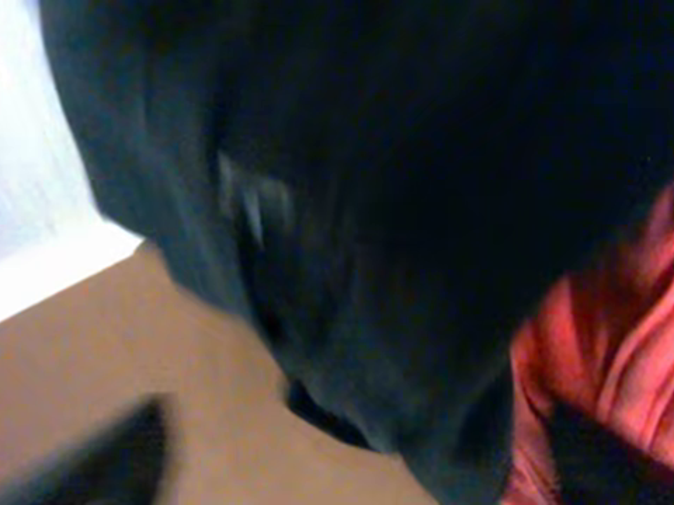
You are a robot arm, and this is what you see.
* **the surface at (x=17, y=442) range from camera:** 33.7 centimeters.
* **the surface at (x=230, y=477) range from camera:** 32.6 centimeters.
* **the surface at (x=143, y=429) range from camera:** 8.0 centimeters.
